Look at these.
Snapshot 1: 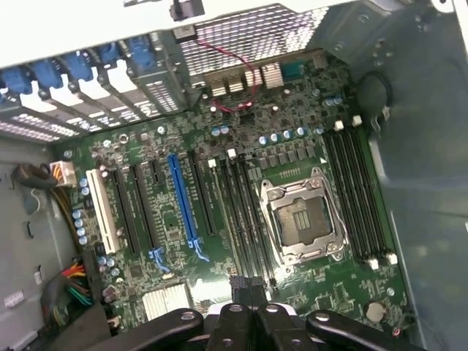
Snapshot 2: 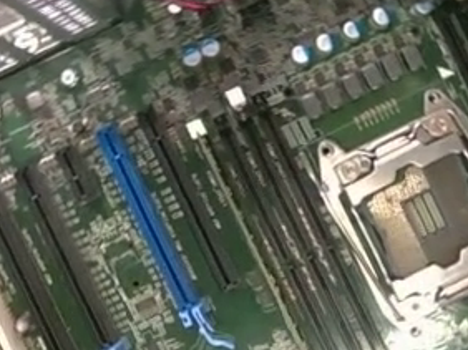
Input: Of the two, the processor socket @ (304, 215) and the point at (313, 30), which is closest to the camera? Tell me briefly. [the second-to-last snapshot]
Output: The point at (313, 30) sits closer.
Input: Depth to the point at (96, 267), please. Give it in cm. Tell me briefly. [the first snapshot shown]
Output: Somewhere near 29.2 centimeters.
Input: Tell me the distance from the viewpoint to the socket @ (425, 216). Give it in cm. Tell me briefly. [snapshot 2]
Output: Around 30.1 centimeters.
